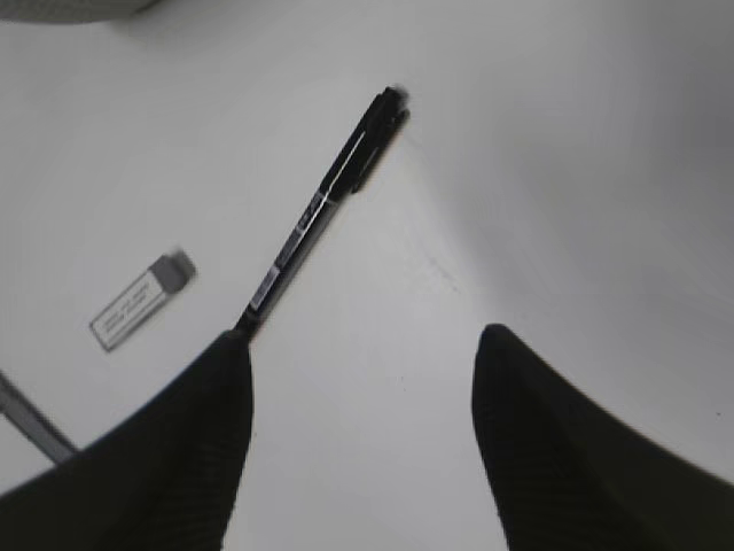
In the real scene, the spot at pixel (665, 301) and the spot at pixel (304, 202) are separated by 14.5 centimetres, point to point.
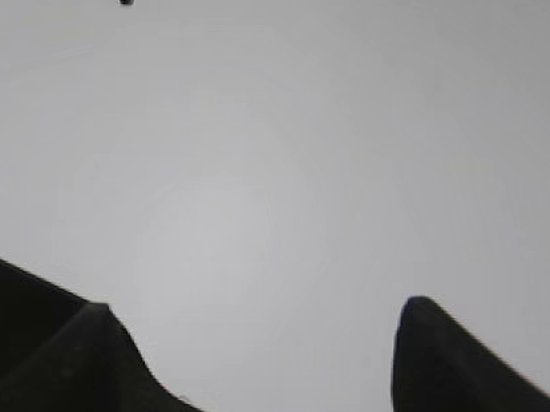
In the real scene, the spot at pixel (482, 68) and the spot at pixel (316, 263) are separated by 16.8 centimetres, point to point.
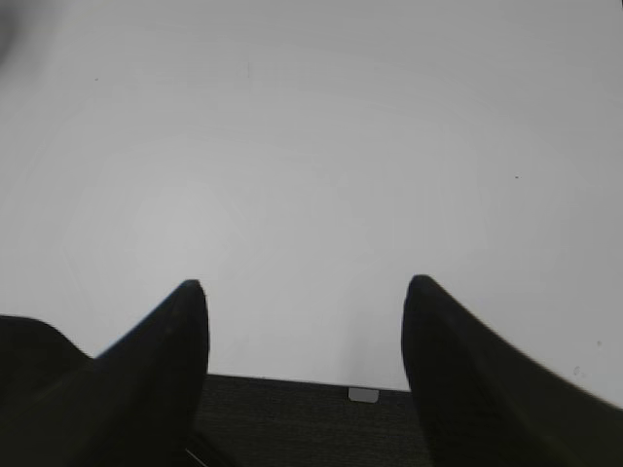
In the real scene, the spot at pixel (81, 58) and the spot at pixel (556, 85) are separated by 37.7 centimetres, point to point.
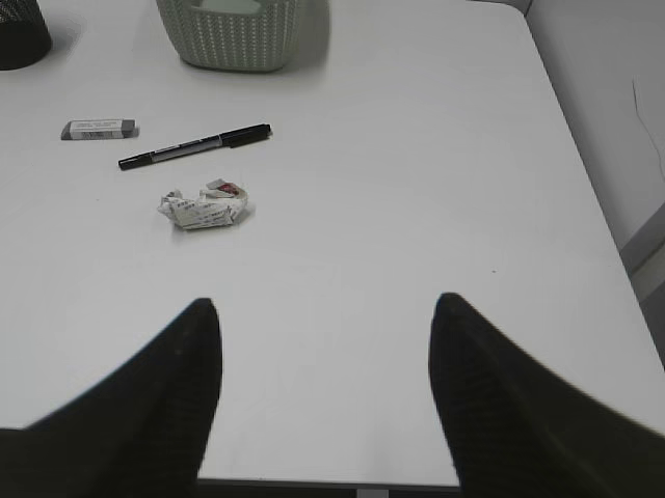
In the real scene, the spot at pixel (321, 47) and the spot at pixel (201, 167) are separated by 22.4 centimetres, point to point.
